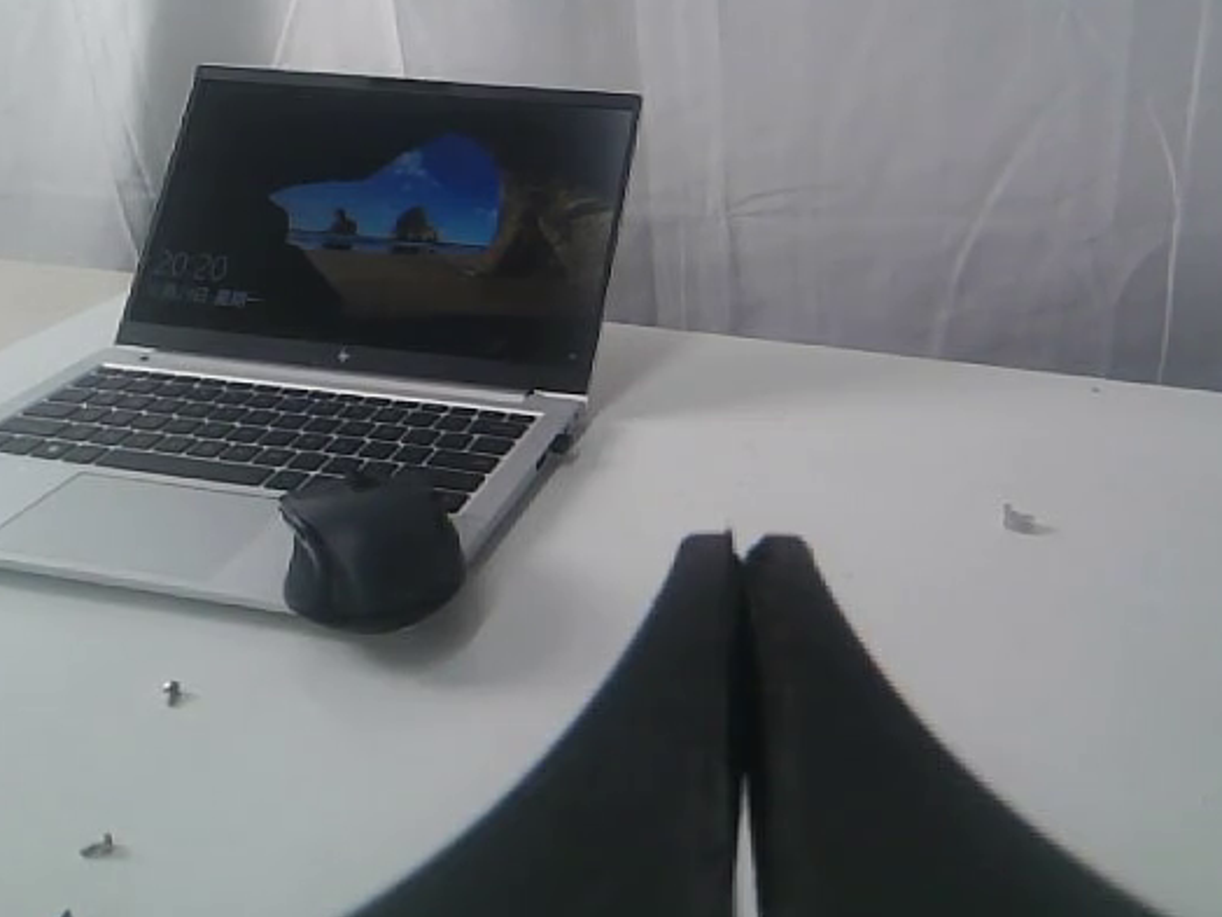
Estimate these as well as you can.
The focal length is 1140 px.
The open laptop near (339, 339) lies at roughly 682 mm from the camera.
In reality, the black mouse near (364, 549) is 68 mm wide.
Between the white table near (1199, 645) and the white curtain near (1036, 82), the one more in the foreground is the white table.
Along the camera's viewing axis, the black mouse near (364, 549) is 456 mm out.
